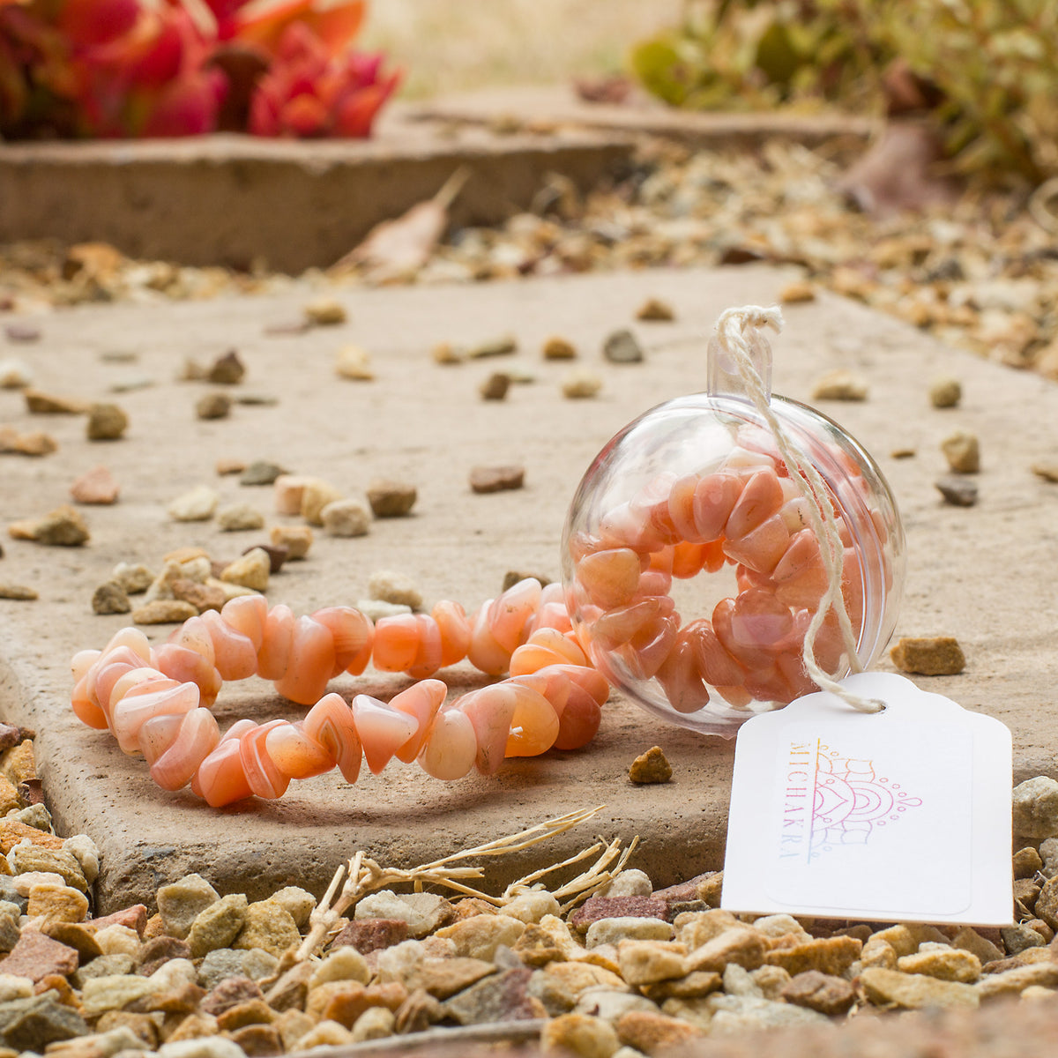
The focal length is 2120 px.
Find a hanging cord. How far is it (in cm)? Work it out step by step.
Position in the image: (808, 488)
Opposite edges: (741, 308), (862, 711)
Apparent span = sqrt((862 - 741)^2 + (711 - 308)^2) = 421 px
True span ≈ 5.9 cm
Depth = focal length * true span / apparent span = 2120 * 5.9 / 421 = 29.7 cm
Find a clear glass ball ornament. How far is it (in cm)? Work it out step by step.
Position in the image: (726, 552)
Opposite edges: (657, 714), (793, 403)
Apparent span = sqrt((793 - 657)^2 + (714 - 403)^2) = 339 px
True span ≈ 5.0 cm
Depth = focal length * true span / apparent span = 2120 * 5.0 / 339 = 31.3 cm
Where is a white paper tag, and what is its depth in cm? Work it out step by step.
Position in the image: (872, 809)
Opposite edges: (732, 809), (1009, 811)
Apparent span = sqrt((1009 - 732)^2 + (811 - 809)^2) = 277 px
True span ≈ 3.7 cm
Depth = focal length * true span / apparent span = 2120 * 3.7 / 277 = 28.3 cm
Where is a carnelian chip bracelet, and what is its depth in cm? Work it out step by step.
Position in the image: (334, 726)
Opposite edges: (76, 705), (605, 681)
Apparent span = sqrt((605 - 76)^2 + (705 - 681)^2) = 530 px
True span ≈ 8.1 cm
Depth = focal length * true span / apparent span = 2120 * 8.1 / 530 = 32.4 cm
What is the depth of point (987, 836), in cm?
28.1
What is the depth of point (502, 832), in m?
0.31
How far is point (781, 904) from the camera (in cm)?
27.7
